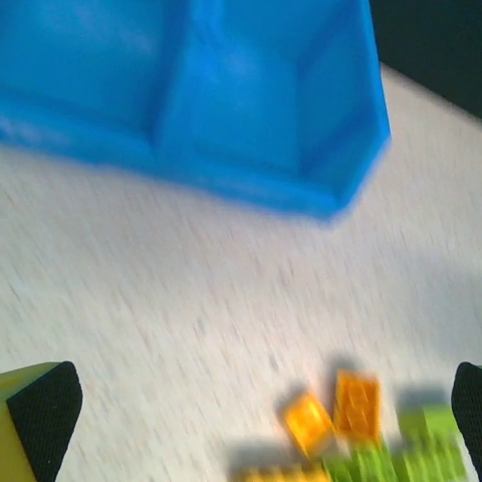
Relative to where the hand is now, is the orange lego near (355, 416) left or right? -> right
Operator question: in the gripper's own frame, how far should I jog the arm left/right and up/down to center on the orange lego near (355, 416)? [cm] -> 6.9 to the right; 18.2 down
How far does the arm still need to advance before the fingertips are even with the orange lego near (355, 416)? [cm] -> 13.8
